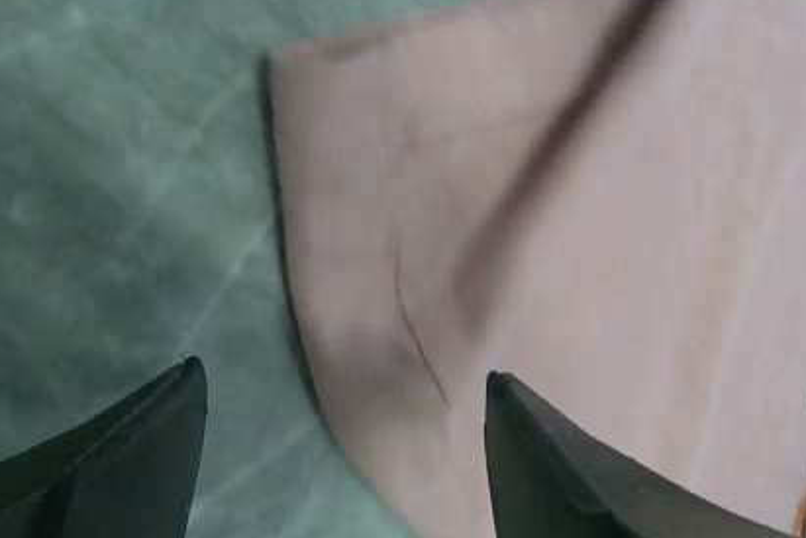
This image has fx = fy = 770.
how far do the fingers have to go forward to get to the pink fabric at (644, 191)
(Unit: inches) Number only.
3.3
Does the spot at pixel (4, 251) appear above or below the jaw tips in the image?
above
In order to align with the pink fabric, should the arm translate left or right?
right
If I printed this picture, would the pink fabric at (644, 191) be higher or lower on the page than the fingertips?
higher
